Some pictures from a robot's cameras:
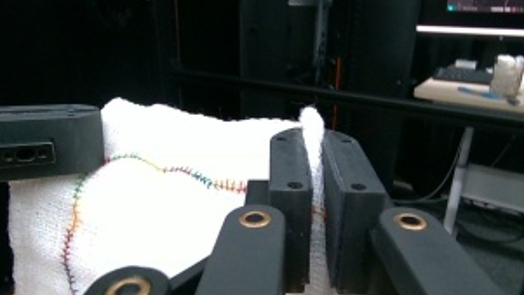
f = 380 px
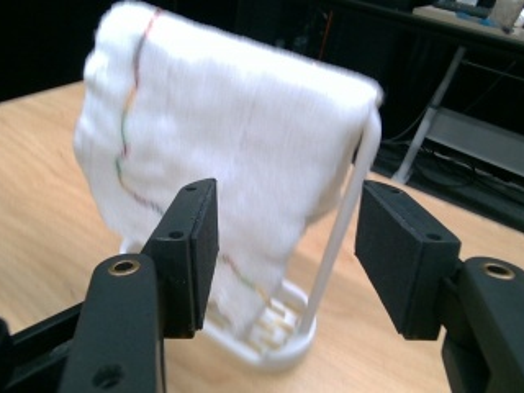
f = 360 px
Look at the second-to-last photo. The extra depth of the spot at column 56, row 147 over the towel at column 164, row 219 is 2 cm.
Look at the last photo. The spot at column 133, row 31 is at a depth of 18 cm.
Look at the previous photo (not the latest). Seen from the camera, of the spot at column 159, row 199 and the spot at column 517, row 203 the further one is the spot at column 517, row 203.
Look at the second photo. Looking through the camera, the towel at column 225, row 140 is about 17 cm away.
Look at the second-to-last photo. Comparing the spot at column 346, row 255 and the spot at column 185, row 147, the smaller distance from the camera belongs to the spot at column 346, row 255.
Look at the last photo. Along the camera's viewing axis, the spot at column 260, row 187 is 17 cm out.
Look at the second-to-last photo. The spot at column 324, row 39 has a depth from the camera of 191 cm.
